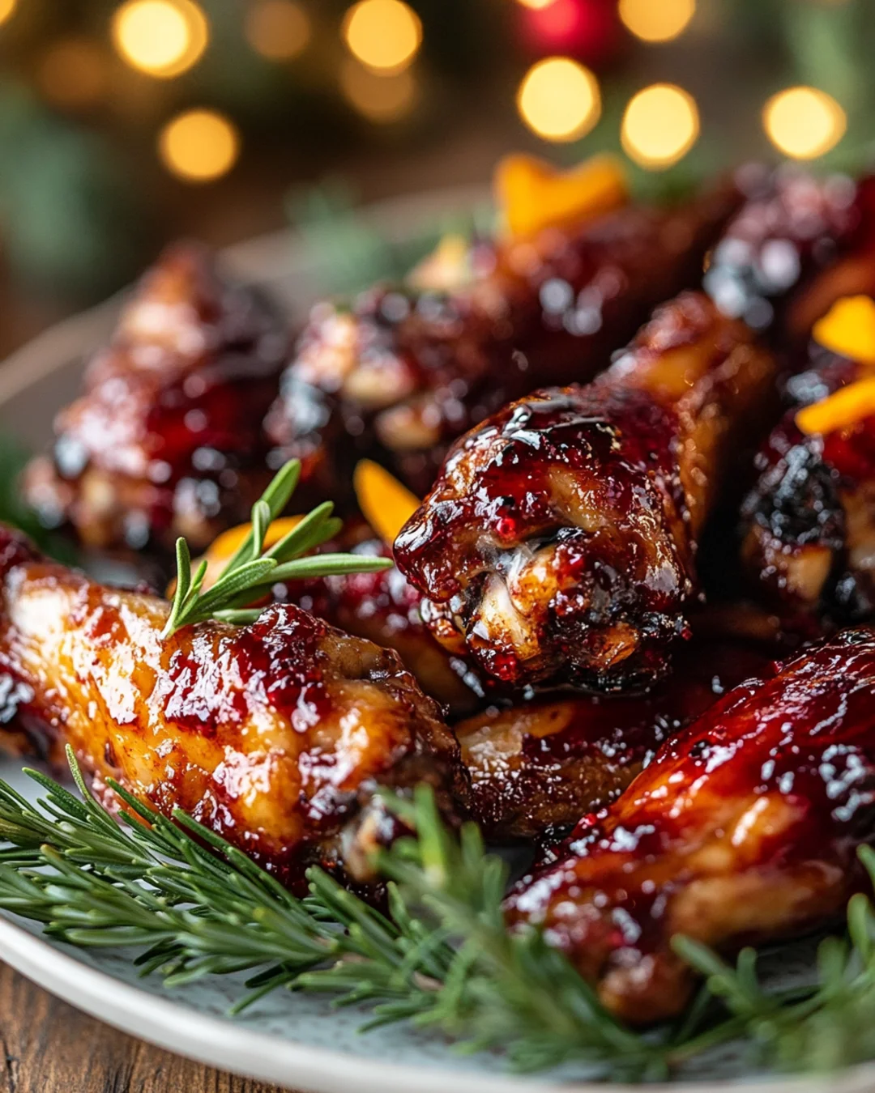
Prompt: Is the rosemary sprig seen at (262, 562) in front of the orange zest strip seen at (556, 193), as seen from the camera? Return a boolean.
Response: True

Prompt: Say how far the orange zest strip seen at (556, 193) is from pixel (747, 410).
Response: 8.4 cm

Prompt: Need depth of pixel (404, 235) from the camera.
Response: 43.7 cm

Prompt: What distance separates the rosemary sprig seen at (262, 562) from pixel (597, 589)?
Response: 4.9 cm

